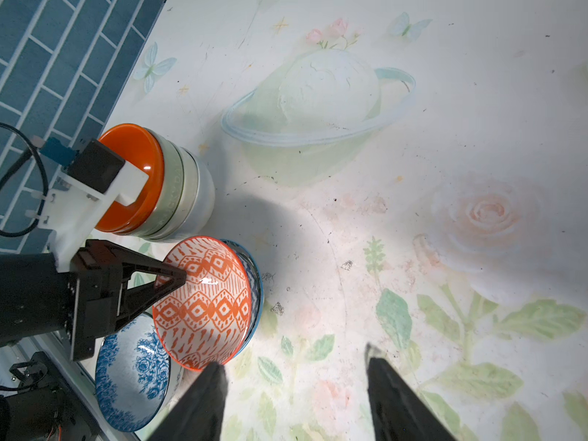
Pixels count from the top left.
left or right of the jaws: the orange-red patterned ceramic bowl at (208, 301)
left
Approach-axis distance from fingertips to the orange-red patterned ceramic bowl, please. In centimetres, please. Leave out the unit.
14.1
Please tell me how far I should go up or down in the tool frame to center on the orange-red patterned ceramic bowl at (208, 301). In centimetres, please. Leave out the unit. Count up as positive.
-9.6
